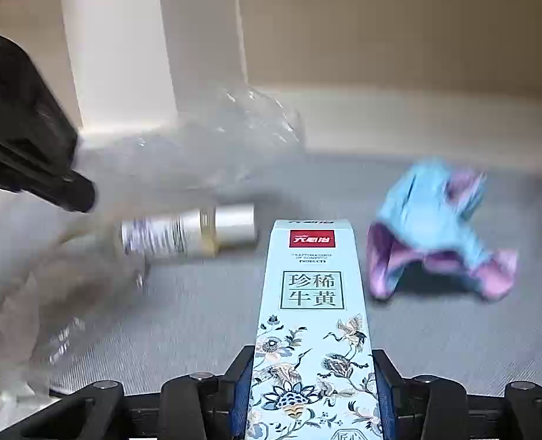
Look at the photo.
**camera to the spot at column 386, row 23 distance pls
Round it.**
44 centimetres

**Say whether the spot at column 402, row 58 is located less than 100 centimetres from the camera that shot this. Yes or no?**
Yes

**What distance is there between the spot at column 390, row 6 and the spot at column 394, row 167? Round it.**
21 centimetres

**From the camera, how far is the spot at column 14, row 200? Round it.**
40 centimetres

